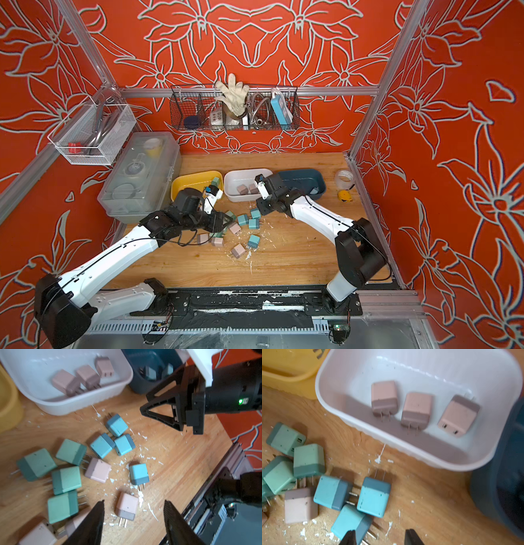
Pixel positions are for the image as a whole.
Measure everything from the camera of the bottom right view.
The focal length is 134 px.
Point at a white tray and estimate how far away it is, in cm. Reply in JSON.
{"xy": [492, 372], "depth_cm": 18.2}
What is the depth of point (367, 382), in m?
0.25
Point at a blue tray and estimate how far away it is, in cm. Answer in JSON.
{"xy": [486, 485], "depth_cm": 14.3}
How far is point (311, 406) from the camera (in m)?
0.26
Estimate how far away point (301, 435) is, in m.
0.23
